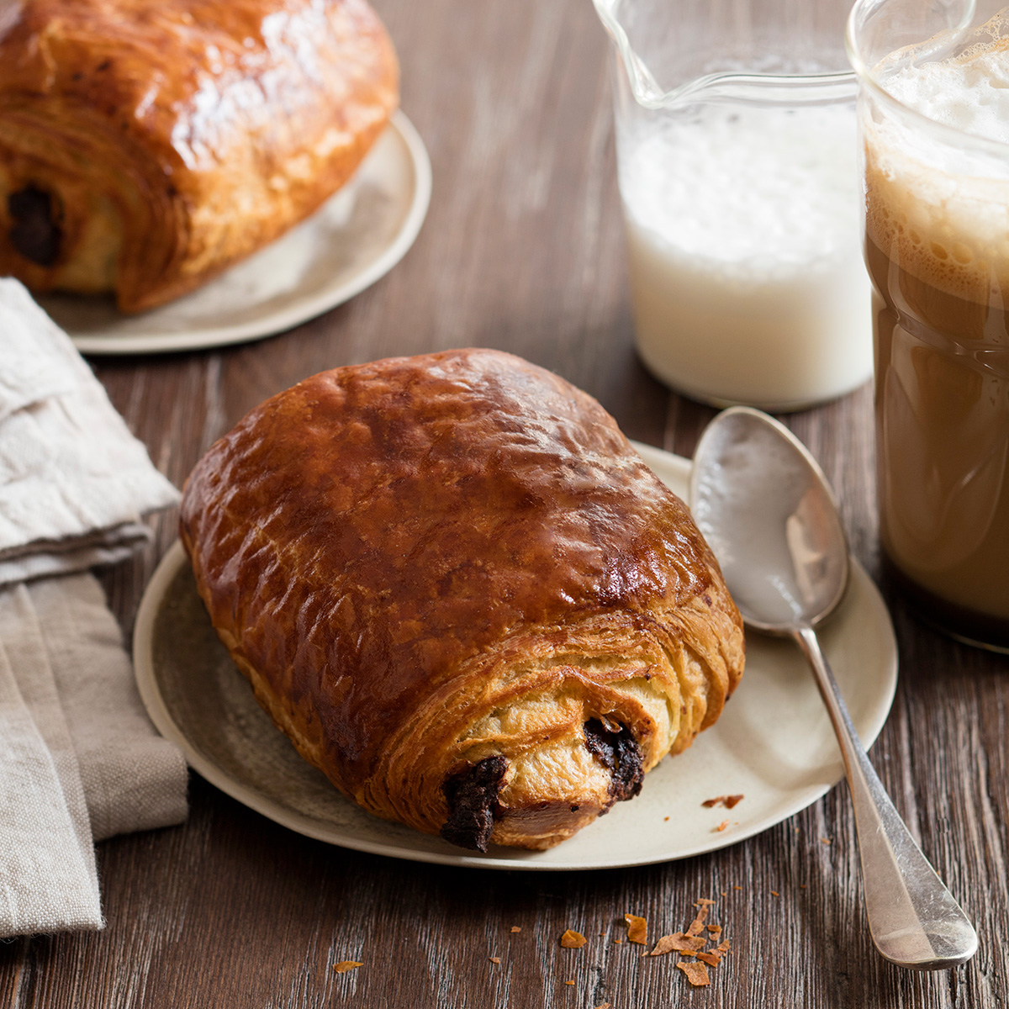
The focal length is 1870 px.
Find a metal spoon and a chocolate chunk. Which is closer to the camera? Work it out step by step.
Metal spoon: pixel (787, 600), depth ≈ 43.4 cm
Chocolate chunk: pixel (473, 803), depth ≈ 36.6 cm
Depths: 36.6 < 43.4
Closer: chocolate chunk
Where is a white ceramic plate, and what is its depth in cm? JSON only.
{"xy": [636, 832], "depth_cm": 39.3}
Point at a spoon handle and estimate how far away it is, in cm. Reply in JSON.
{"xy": [893, 853], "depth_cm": 37.5}
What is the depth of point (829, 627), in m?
0.437
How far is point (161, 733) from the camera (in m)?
0.412
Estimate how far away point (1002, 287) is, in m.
0.375
